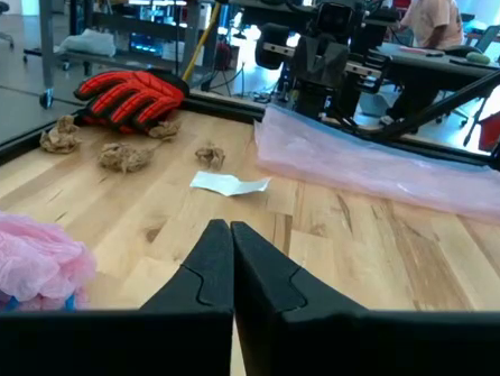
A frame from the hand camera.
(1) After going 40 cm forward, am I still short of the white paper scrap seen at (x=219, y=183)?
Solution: No
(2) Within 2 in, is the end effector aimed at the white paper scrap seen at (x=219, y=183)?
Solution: No
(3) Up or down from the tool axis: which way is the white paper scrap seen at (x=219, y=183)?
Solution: Down
